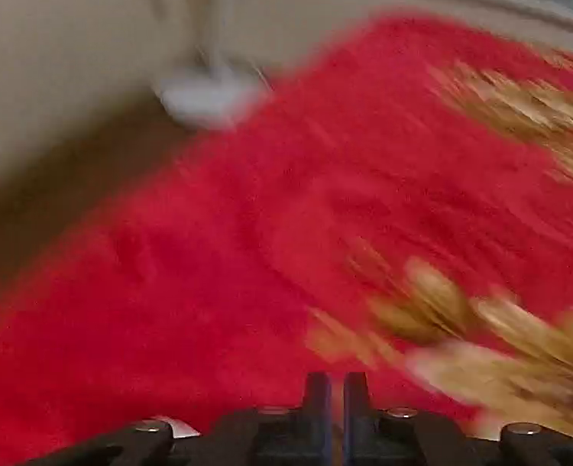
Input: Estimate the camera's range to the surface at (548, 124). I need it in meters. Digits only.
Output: 0.739
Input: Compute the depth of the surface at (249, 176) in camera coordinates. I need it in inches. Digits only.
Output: 20.2
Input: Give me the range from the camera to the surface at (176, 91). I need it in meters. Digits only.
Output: 1.781
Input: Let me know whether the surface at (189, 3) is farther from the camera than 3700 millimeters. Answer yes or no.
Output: no
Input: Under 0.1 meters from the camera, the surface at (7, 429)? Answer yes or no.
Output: no
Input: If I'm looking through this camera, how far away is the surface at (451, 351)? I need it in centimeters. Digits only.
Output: 35.1
